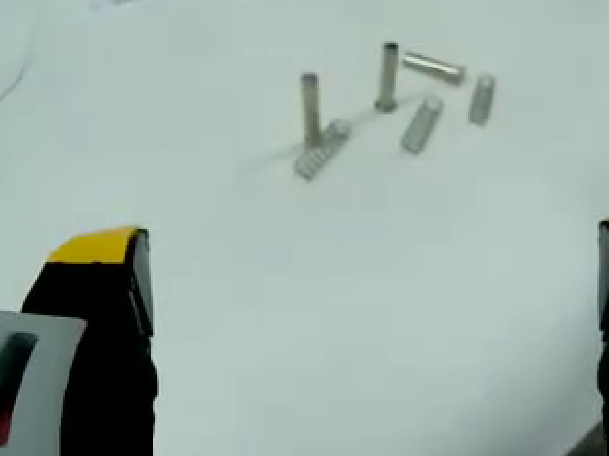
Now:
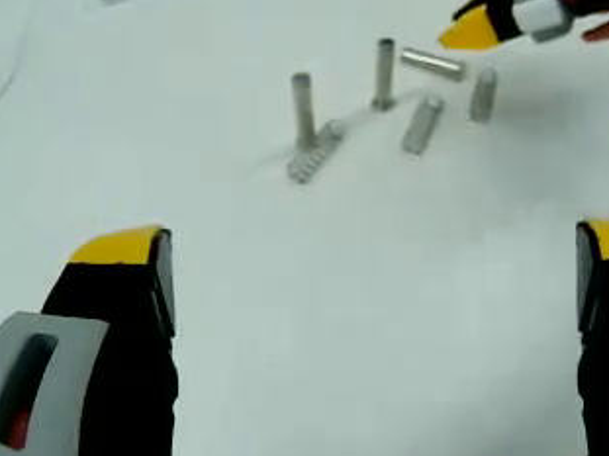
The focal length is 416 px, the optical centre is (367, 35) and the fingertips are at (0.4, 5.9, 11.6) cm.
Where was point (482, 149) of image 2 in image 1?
[481, 150]
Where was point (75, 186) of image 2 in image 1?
[83, 181]
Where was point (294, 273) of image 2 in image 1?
[299, 264]
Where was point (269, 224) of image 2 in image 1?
[275, 218]
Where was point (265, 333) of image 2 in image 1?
[269, 322]
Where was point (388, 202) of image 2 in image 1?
[390, 199]
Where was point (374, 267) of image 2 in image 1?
[376, 260]
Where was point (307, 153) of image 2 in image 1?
[313, 151]
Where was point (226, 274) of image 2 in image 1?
[232, 266]
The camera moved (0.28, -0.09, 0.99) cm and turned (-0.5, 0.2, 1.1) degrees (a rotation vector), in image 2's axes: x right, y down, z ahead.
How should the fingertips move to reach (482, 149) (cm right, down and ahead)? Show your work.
In image 1: (481, 150)
Lens distortion: small
With the camera's turn undone = (481, 150) rotated by (0.5, -0.2, -1.1) degrees = (481, 144)
Disparity in y = 144 − 149 = -5 px, too small to triangulate
Estimated depth ≈ 28.2 cm
Right of the camera ≈ 8.3 cm
Down from the camera ≈ 8.1 cm
Offset = (right, down, depth) − fingertips = (8.3, 8.1, 28.2) − (0.4, 5.9, 11.6) = (7.9, 2.2, 16.6) cm
Between the fingers? no
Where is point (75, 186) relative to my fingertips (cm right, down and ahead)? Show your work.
In image 1: (83, 181)
Lens distortion: too large to triangulate
Estimated depth ≈ 22.5 cm
Right of the camera ≈ -20.5 cm
Down from the camera ≈ 10.6 cm
Offset = (right, down, depth) − fingertips = (-20.5, 10.6, 22.5) − (0.4, 5.9, 11.6) = (-20.9, 4.7, 10.9) cm
Between the fingers? no
